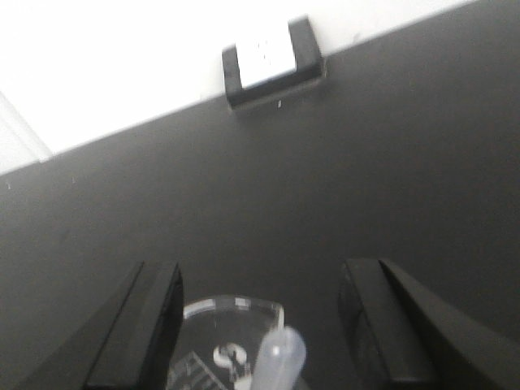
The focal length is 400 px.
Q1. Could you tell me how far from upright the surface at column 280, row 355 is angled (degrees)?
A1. 49

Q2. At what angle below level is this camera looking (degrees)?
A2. 33

